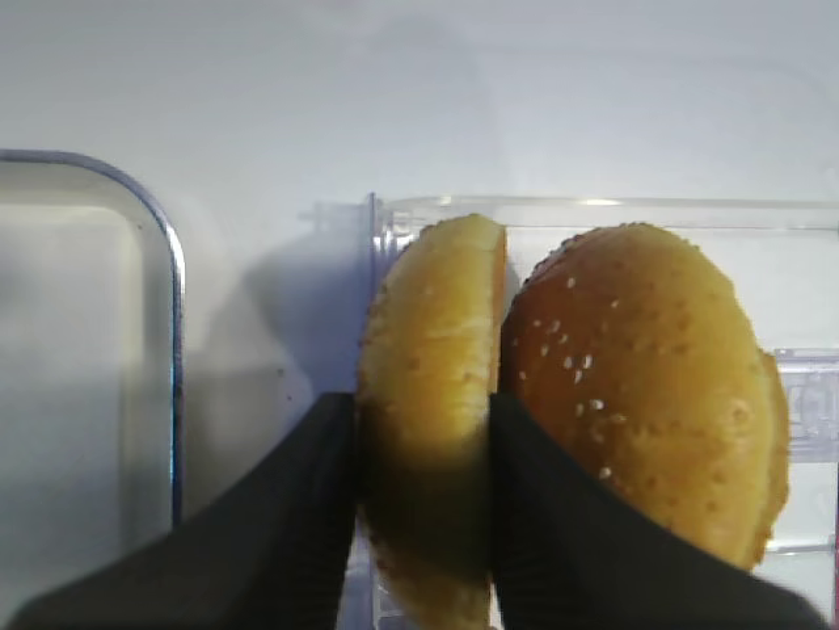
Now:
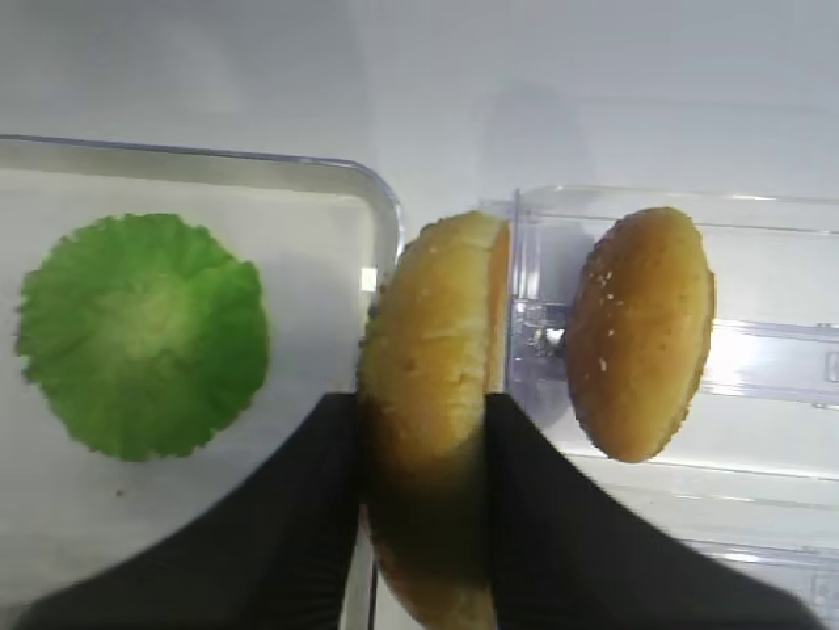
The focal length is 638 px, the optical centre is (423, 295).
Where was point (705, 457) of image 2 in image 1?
hidden
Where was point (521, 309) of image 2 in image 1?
hidden
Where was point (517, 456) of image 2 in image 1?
on the gripper
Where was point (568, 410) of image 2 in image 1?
hidden
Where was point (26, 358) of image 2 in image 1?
out of view
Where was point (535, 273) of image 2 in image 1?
hidden
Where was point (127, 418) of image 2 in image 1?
out of view
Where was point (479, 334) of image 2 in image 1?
moved
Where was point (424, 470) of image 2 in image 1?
moved
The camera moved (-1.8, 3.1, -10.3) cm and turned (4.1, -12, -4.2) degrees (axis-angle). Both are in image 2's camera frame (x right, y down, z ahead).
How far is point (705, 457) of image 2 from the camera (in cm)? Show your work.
Match in image 1: hidden, so can't triangulate
Estimated depth ≈ 29.5 cm
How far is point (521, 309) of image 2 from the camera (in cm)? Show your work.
Match in image 1: hidden, so can't triangulate
Estimated depth ≈ 30.1 cm
